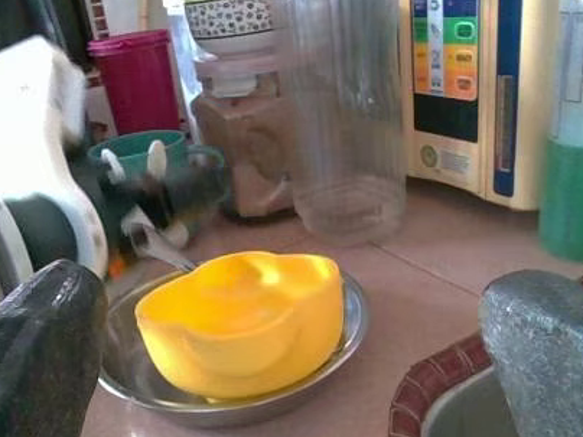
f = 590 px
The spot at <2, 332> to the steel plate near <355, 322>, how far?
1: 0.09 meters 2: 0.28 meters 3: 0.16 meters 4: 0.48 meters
2: 0.28 meters
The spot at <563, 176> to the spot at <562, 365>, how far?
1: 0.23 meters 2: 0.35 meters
2: 0.35 meters
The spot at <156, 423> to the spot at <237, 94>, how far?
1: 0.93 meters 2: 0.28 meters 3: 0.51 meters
2: 0.28 meters
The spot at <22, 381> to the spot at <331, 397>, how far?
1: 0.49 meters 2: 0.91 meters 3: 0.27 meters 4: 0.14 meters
3: 0.27 meters
